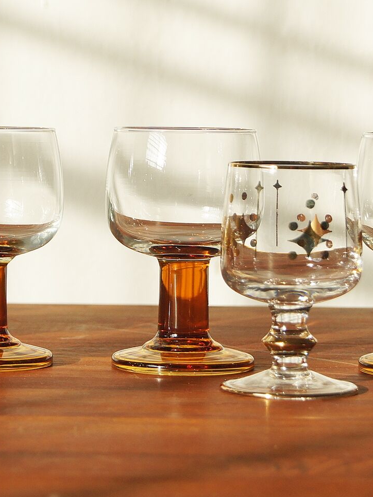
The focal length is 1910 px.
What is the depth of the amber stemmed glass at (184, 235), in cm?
97.3
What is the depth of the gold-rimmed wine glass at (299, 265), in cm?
89.9
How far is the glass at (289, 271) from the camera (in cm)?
89.9
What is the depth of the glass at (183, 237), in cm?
97.3
